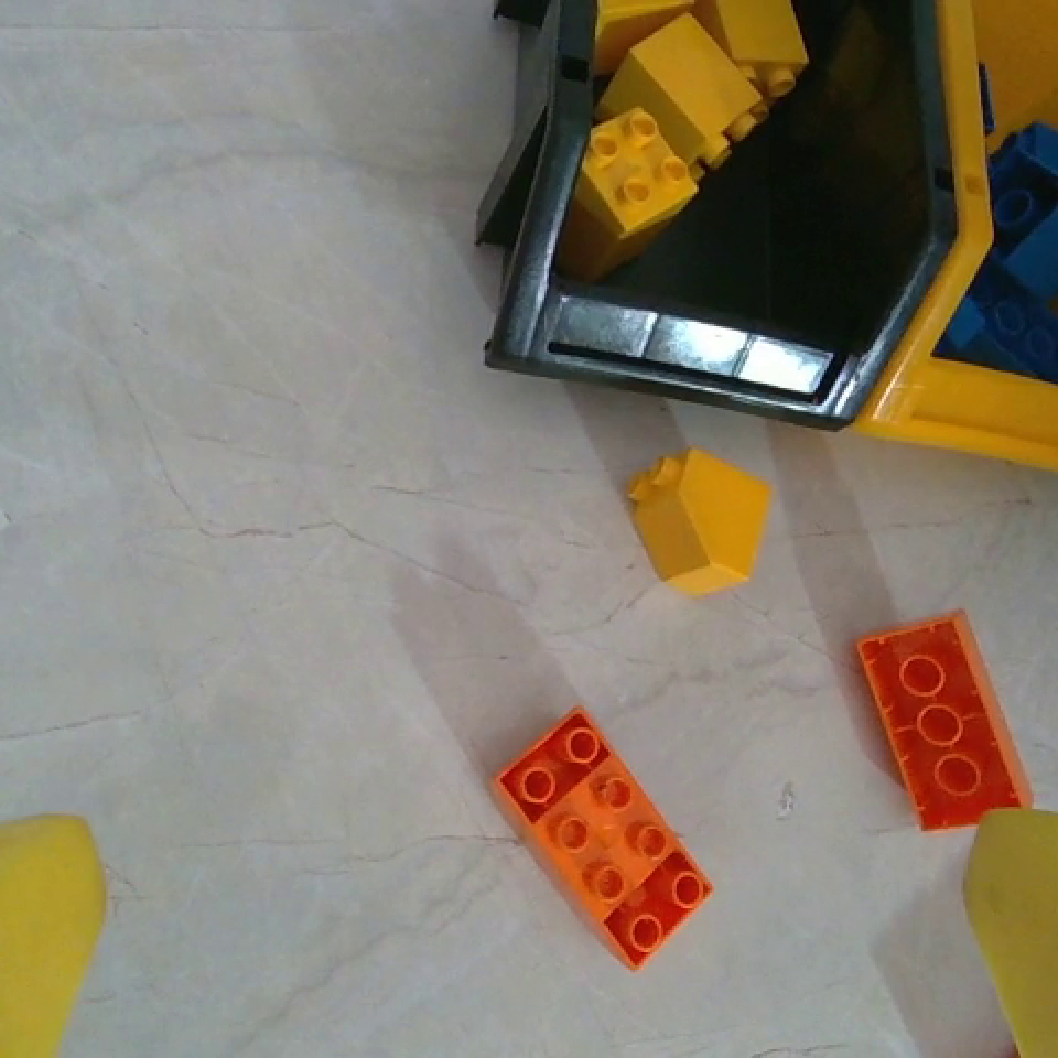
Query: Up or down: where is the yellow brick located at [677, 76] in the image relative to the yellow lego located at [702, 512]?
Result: up
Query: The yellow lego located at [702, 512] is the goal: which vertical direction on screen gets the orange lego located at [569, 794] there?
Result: up
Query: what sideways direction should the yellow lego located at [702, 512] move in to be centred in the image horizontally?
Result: left
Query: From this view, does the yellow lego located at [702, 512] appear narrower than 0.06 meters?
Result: yep
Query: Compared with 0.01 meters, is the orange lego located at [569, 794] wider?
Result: yep
